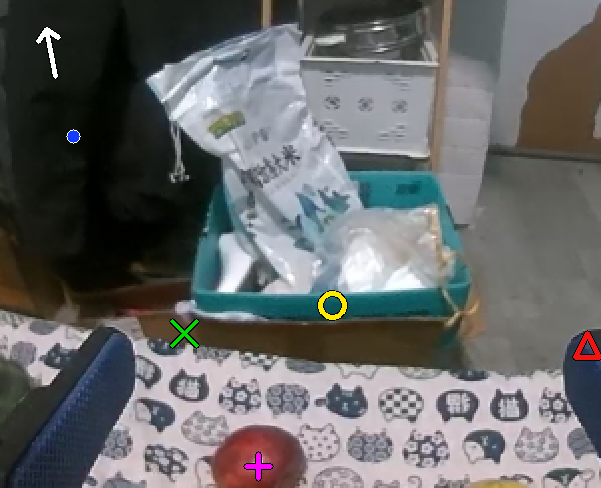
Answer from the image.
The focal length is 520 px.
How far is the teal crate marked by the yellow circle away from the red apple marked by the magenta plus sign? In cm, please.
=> 28.6 cm
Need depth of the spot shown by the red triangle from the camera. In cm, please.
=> 9.6 cm
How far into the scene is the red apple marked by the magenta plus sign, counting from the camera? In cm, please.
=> 36.3 cm
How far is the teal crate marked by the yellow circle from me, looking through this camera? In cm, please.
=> 62.4 cm
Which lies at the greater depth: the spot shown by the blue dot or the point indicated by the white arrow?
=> The spot shown by the blue dot
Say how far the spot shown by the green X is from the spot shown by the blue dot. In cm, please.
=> 38.0 cm
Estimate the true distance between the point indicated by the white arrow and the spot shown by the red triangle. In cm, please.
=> 68.3 cm
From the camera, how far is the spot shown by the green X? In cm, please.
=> 86.5 cm
